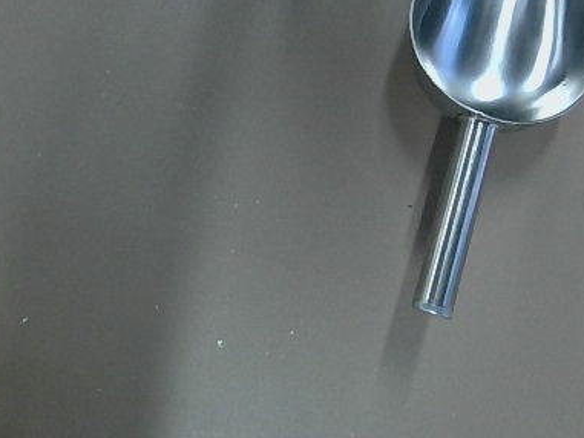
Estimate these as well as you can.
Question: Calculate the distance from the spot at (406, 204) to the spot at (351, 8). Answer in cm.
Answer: 10.9 cm

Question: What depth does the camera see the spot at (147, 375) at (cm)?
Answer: 36.9 cm

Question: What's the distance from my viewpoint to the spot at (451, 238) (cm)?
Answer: 32.0 cm

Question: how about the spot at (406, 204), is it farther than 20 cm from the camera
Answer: yep

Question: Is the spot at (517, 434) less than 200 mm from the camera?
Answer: nope

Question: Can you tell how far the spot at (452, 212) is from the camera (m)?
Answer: 0.322 m

